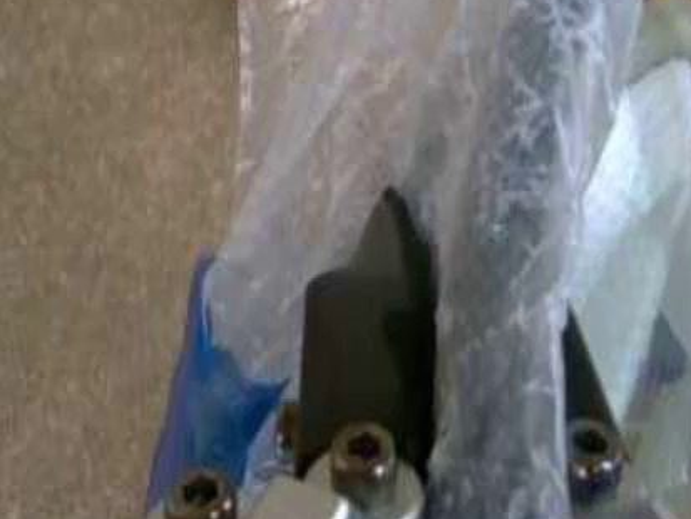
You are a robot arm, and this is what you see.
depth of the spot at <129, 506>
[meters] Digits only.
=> 0.374
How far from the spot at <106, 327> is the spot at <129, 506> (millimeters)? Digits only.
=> 67
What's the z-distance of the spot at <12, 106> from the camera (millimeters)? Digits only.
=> 429
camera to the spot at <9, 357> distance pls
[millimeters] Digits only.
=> 387
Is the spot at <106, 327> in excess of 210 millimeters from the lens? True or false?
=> true
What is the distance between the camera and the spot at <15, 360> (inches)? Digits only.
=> 15.2
